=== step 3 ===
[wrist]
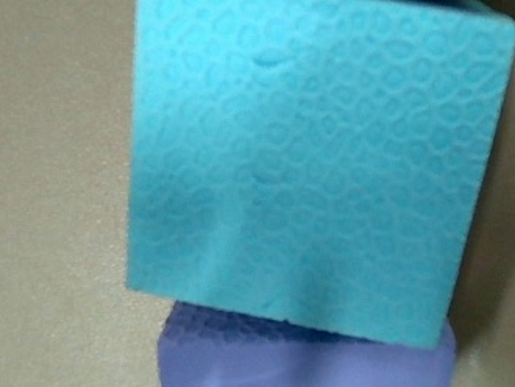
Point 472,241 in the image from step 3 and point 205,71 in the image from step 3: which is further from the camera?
Point 472,241 in the image from step 3
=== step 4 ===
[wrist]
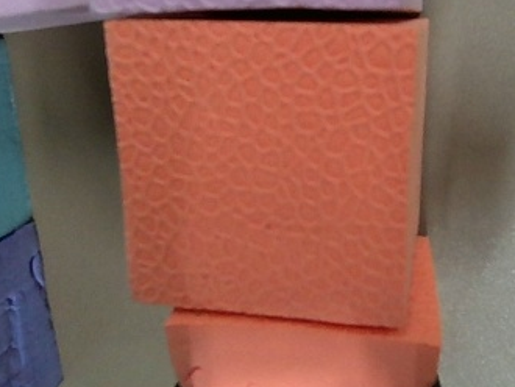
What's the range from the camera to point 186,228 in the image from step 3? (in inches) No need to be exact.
4 inches
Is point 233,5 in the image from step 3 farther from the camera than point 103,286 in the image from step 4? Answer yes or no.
No
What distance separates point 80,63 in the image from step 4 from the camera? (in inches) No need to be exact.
7 inches
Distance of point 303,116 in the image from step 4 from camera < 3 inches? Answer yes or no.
No
